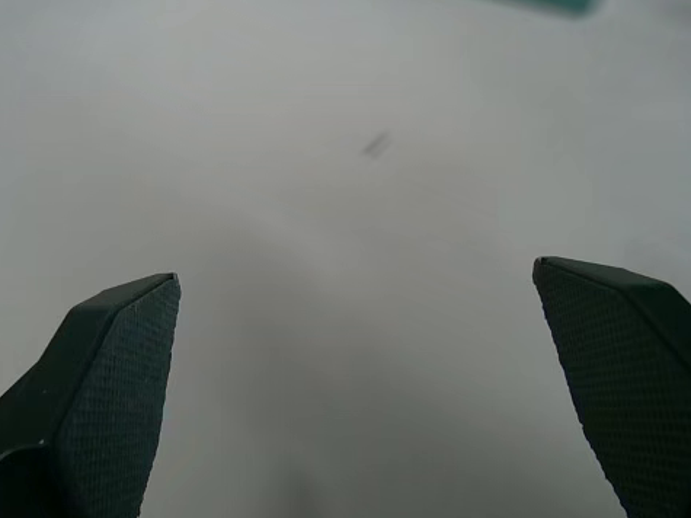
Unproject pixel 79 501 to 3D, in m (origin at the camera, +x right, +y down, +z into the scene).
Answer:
(-0.029, 0.027, 0.061)

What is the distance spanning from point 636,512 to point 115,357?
7.0 centimetres

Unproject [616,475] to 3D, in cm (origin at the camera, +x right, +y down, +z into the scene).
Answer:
(3.6, 2.9, 8.0)

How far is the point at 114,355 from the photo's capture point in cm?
7.2

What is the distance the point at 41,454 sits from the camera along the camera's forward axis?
5.7 cm

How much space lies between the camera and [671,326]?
7.3 cm

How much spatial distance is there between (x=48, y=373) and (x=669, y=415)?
73 mm

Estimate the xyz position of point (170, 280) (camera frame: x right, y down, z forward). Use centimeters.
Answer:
(-3.1, 0.4, 10.0)

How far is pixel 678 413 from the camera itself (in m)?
0.07

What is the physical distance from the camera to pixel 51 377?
6.4cm

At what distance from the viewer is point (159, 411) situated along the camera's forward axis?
90 mm

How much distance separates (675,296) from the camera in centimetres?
7.8

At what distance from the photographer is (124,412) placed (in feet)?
0.24

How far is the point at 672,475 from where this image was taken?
0.228 ft
